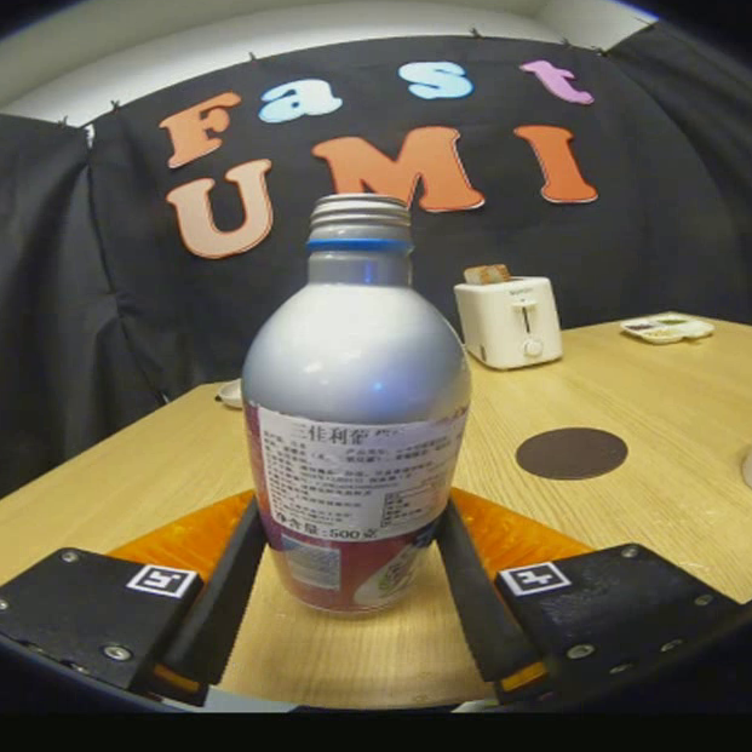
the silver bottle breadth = 6.1 centimeters
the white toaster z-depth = 57.1 centimeters
